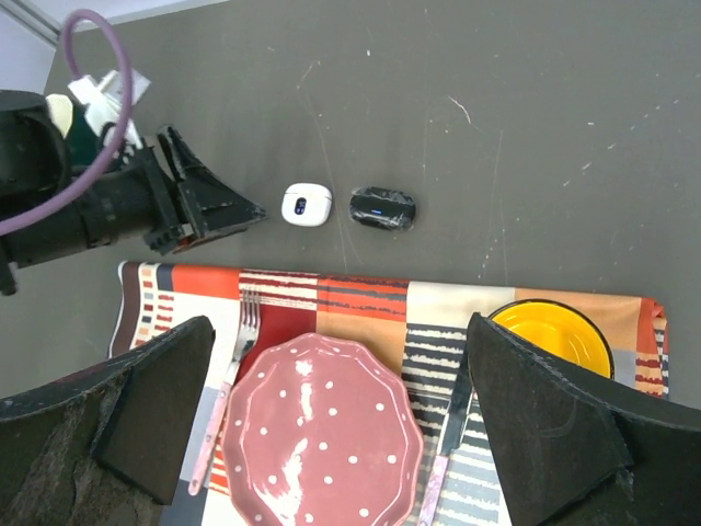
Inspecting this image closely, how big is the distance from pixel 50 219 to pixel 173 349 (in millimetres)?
254

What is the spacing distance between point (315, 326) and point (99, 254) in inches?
13.21

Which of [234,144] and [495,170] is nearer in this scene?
[495,170]

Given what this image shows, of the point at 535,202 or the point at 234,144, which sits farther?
the point at 234,144

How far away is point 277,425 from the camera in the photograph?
41.3cm

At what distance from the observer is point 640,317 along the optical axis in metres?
0.32

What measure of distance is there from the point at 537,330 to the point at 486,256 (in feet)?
0.34

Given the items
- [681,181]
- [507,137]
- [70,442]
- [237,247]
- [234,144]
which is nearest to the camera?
[70,442]

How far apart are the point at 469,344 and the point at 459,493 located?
0.27 meters

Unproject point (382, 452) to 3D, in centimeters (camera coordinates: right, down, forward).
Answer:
(2.8, 16.2, 37.4)

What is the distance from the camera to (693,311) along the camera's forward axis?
0.33 m

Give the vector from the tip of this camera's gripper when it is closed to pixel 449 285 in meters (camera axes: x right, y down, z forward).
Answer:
(0.094, -0.003, 0.240)

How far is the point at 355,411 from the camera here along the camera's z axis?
0.39 m

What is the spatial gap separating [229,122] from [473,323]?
485 mm

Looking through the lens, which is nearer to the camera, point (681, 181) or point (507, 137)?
point (681, 181)

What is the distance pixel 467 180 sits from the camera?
0.42 meters

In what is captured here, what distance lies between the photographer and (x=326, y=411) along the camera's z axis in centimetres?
40.0

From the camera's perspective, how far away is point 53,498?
68 millimetres

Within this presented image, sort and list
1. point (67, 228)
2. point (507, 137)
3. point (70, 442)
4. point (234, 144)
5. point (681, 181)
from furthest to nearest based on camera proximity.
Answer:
point (234, 144)
point (507, 137)
point (681, 181)
point (67, 228)
point (70, 442)

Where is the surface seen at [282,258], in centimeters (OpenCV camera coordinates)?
(-7.4, -0.9, 46.8)

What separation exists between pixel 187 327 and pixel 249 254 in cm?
36.2

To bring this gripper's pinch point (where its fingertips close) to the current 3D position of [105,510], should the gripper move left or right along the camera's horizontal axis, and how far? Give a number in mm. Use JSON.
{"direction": "left", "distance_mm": 44}

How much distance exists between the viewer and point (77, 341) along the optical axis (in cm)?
54.2

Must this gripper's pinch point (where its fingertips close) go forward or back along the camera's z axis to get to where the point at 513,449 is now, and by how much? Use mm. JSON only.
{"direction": "back", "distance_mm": 39}

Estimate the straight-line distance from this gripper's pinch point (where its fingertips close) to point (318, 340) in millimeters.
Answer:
266

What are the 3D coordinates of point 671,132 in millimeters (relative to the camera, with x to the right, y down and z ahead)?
(278, -116, 367)

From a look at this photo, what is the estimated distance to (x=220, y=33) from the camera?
1.920 feet
